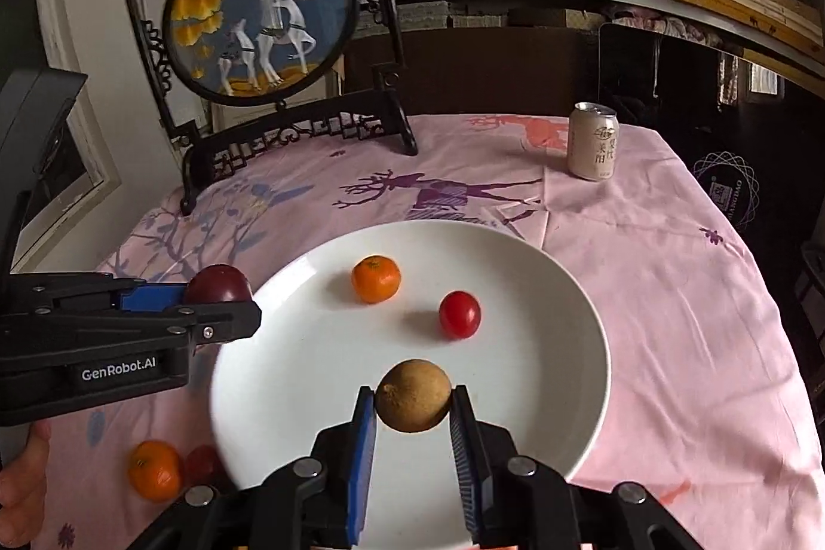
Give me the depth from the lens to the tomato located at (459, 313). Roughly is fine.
Maybe 9 inches.
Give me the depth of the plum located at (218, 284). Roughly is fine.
Maybe 6 inches.
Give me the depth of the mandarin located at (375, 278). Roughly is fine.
Maybe 11 inches.
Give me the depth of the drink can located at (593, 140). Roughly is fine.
Maybe 15 inches.
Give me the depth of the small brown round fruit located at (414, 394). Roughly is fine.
Maybe 5 inches.
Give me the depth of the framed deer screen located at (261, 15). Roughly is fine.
Maybe 15 inches.
